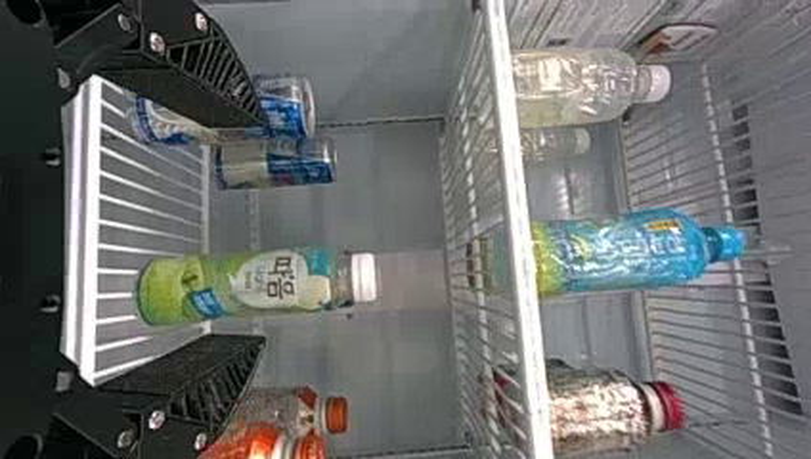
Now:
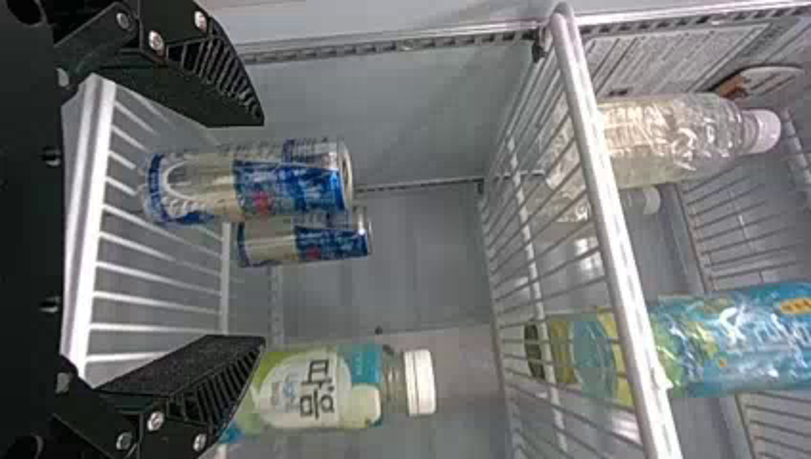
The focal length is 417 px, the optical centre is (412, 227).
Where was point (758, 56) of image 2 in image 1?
[675, 15]
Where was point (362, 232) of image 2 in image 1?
[327, 160]
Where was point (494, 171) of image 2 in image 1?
[450, 111]
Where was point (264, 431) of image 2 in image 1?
[241, 308]
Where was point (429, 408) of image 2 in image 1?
[370, 297]
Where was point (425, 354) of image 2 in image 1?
[369, 257]
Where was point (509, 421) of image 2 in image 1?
[454, 329]
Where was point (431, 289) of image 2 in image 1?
[393, 217]
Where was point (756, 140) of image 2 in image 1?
[649, 91]
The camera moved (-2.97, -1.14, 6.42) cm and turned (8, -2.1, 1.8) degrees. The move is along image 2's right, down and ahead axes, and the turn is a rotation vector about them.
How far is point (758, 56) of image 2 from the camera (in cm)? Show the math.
Same point in image 1: (675, 15)
Lens distortion: small
With the camera's turn undone = (675, 15) rotated by (-8, 2.1, -1.8) degrees = (675, 72)
Parallax in x = 675 - 758 = -83 px
Pixels from centre = 675 - 412 = 263 px
Depth = (focal length · move right - pixels from centre · move ahead) / parallax = (417 · (-2.97) - 263 · 6.42) / (-83) = (-1238.49 - 1688.46) / (-83) = -2926.95 / (-83) = 35.3 cm
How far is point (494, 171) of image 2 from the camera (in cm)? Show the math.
Same point in image 1: (450, 111)
Lens distortion: small
With the camera's turn undone = (450, 111) rotated by (-8, 2.1, -1.8) degrees = (462, 170)
Parallax in x = 462 - 494 = -32 px
Pixels from centre = 462 - 412 = 50 px
Depth = (focal length · move right - pixels from centre · move ahead) / parallax = (417 · (-2.97) - 50 · 6.42) / (-32) = (-1238.49 - 321) / (-32) = -1559.49 / (-32) = 48.7 cm
